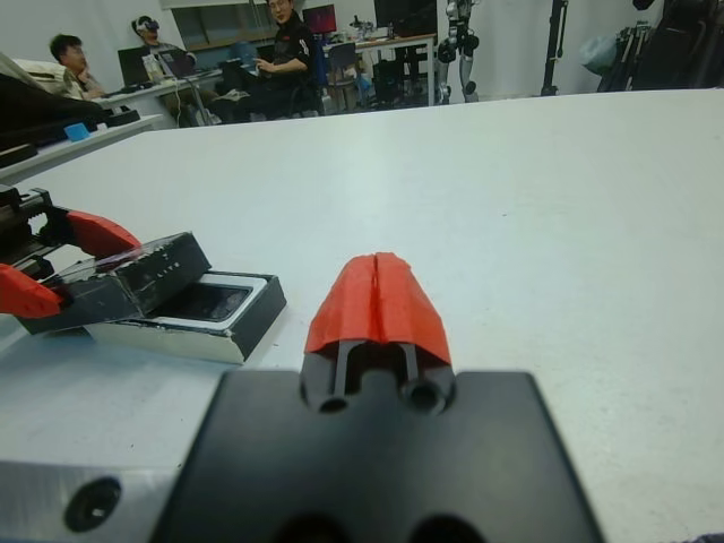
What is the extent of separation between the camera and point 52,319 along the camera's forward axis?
0.19 m

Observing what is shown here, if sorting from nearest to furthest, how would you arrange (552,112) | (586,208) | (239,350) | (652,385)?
(652,385) < (239,350) < (586,208) < (552,112)

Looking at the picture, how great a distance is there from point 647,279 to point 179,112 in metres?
2.75

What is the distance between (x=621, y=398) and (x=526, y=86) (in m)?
2.75

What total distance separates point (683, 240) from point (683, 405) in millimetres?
127

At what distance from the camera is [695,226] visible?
0.679 feet

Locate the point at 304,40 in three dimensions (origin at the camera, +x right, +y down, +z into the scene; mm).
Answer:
(-428, -1589, 2109)

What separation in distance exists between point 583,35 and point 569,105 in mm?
2210

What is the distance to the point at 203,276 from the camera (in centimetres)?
20.2

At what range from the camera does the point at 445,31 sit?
6.217 feet

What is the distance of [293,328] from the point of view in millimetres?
186

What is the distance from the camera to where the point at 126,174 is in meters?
0.49

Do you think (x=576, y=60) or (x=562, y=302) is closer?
(x=562, y=302)

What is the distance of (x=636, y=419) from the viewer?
4.75 inches

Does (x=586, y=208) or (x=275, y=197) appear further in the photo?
(x=275, y=197)

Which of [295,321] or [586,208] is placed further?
[586,208]

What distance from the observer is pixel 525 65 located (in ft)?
7.24

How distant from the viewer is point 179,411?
0.15 meters

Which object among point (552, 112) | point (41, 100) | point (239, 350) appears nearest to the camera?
point (239, 350)

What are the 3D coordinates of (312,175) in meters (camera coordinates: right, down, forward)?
(-0.068, -0.132, 0.381)

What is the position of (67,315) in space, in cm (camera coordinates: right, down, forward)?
(-16.8, 1.2, 18.3)

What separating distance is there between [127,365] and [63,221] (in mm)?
112

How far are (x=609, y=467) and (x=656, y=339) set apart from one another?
0.07m
